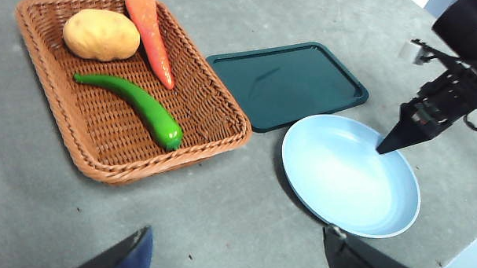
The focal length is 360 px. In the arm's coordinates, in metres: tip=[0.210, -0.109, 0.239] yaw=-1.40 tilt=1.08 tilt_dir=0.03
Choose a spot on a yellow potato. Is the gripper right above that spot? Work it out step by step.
Yellow potato: at (101, 34)
Where the gripper would land: below the image
Error right in the image ≈ -0.135 m
Error up in the image ≈ 0.346 m
Image right, in the arm's axes = (cos(yaw), sin(yaw)) = (cos(-1.40), sin(-1.40)) = (0.170, -0.985)
Image up, in the arm's axes = (-sin(yaw), cos(yaw)) = (0.985, 0.170)
Move = error right · image right + error up · image up = -0.135 · (0.170, -0.985) + 0.346 · (0.985, 0.170) = (0.318, 0.192) m
Goal = tip + move = (0.210, -0.109) + (0.318, 0.192) = (0.528, 0.083) m
Distance to move = √(0.318² + 0.192²) = 0.371 m
Lined up (within 0.02 m)? 0.371 ≥ 0.02, so no
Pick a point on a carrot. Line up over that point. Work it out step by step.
Carrot: at (149, 31)
Where the gripper would land: below the image
Error right in the image ≈ -0.083 m
Error up in the image ≈ 0.383 m
Image right, in the arm's axes = (cos(yaw), sin(yaw)) = (cos(-1.40), sin(-1.40)) = (0.170, -0.985)
Image up, in the arm's axes = (-sin(yaw), cos(yaw)) = (0.985, 0.170)
Move = error right · image right + error up · image up = -0.083 · (0.170, -0.985) + 0.383 · (0.985, 0.170) = (0.363, 0.147) m
Goal = tip + move = (0.210, -0.109) + (0.363, 0.147) = (0.573, 0.038) m
Distance to move = √(0.363² + 0.147²) = 0.392 m
Lined up before moving (within 0.02 m)? 0.392 ≥ 0.02, so no
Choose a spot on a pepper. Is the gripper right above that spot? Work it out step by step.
Pepper: at (160, 121)
Where the gripper would land: below the image
Error right in the image ≈ -0.047 m
Error up in the image ≈ 0.236 m
Image right, in the arm's axes = (cos(yaw), sin(yaw)) = (cos(-1.40), sin(-1.40)) = (0.170, -0.985)
Image up, in the arm's axes = (-sin(yaw), cos(yaw)) = (0.985, 0.170)
Move = error right · image right + error up · image up = -0.047 · (0.170, -0.985) + 0.236 · (0.985, 0.170) = (0.224, 0.086) m
Goal = tip + move = (0.210, -0.109) + (0.224, 0.086) = (0.434, -0.023) m
Distance to move = √(0.224² + 0.086²) = 0.240 m
Lined up (within 0.02 m)? 0.240 ≥ 0.02, so no
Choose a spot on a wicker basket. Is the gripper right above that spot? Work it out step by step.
Wicker basket: at (210, 94)
Where the gripper would land: below the image
Error right in the image ≈ 0.007 m
Error up in the image ≈ 0.296 m
Image right, in the arm's axes = (cos(yaw), sin(yaw)) = (cos(-1.40), sin(-1.40)) = (0.170, -0.985)
Image up, in the arm's axes = (-sin(yaw), cos(yaw)) = (0.985, 0.170)
Move = error right · image right + error up · image up = 0.007 · (0.170, -0.985) + 0.296 · (0.985, 0.170) = (0.293, 0.043) m
Goal = tip + move = (0.210, -0.109) + (0.293, 0.043) = (0.503, -0.066) m
Distance to move = √(0.293² + 0.043²) = 0.296 m
Lined up (within 0.02 m)? 0.296 ≥ 0.02, so no
